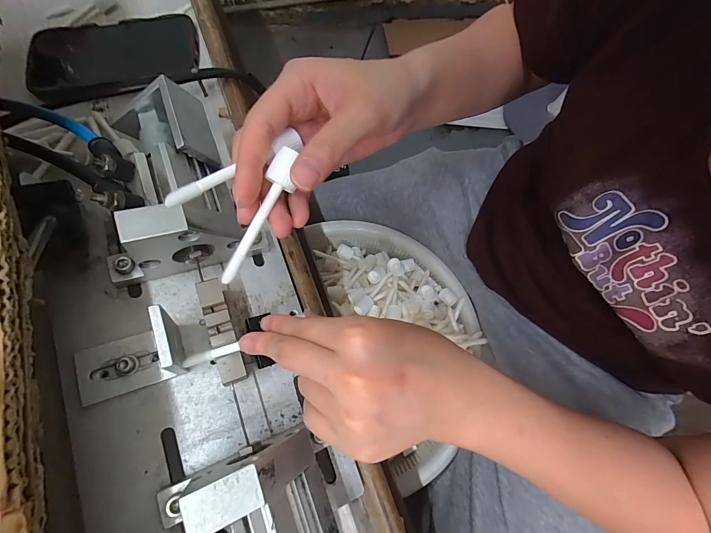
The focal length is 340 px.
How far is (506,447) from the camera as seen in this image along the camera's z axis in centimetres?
19.0

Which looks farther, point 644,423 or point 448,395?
point 644,423

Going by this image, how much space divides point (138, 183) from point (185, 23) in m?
0.257

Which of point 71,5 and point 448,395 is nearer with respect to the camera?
point 448,395

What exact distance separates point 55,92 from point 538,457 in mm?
526

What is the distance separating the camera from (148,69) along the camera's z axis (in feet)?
1.123

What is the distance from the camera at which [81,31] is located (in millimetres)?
354

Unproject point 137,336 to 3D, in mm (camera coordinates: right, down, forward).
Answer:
(-149, 48, 232)

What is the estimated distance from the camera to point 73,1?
38.4 cm

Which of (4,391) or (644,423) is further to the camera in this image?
(644,423)

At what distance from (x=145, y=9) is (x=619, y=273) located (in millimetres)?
540

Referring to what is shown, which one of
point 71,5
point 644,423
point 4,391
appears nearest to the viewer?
point 4,391

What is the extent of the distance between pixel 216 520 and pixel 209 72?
355mm

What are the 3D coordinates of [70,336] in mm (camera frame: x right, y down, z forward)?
(-189, 47, 225)

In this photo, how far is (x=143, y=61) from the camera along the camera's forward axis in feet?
1.130

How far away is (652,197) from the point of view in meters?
0.229

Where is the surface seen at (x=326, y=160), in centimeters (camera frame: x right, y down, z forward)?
(-1.5, -5.6, 17.7)

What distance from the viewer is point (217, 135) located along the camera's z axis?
13.20 inches

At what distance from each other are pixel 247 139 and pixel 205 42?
27.5 centimetres

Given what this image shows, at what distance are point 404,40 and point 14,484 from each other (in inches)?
65.86

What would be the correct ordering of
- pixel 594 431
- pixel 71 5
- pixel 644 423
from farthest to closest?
pixel 71 5
pixel 644 423
pixel 594 431

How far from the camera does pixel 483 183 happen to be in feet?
1.404

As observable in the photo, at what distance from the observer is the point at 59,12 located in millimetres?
381
